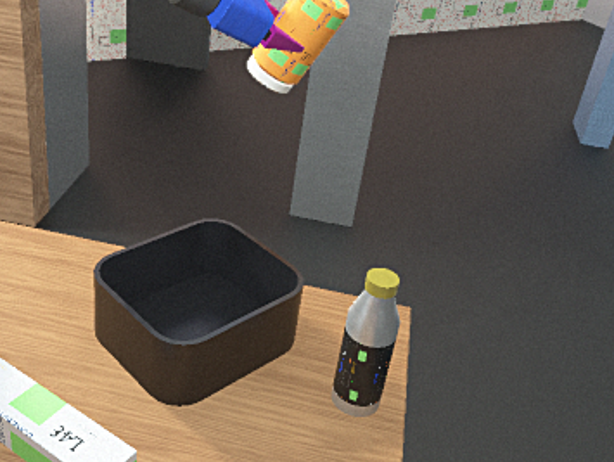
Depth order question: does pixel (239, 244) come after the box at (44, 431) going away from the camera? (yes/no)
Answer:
yes
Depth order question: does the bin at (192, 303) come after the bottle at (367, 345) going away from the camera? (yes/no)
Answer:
yes
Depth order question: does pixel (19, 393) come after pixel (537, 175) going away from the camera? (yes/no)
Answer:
no
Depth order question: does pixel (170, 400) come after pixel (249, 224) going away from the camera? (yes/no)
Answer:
no
